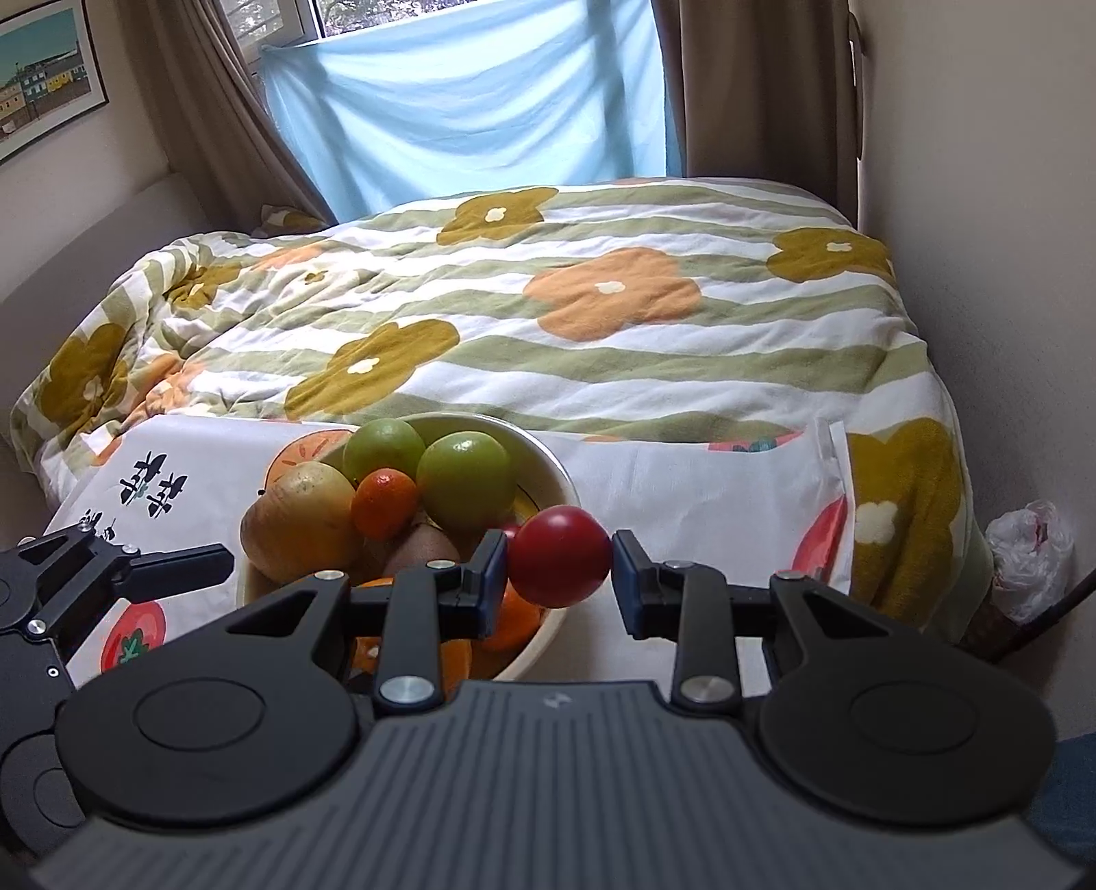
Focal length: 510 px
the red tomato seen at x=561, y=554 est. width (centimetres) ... 2.9
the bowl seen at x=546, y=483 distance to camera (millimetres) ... 272
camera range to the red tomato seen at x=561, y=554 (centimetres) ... 13.2
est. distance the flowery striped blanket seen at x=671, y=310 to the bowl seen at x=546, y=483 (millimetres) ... 539
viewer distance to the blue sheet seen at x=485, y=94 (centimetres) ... 129.4
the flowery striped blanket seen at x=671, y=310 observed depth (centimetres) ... 74.0
